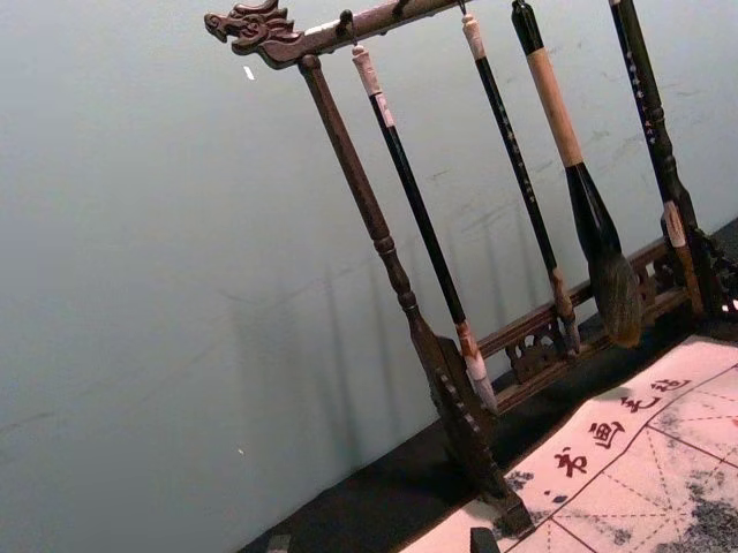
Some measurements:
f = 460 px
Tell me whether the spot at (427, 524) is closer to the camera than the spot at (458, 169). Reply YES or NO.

YES

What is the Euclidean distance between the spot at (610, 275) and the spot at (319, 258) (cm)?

21.8 centimetres

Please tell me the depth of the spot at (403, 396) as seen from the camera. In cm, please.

41.0 centimetres

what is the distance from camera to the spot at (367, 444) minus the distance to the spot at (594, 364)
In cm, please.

8.3 centimetres

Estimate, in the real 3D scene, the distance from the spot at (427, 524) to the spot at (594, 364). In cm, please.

15.9 centimetres

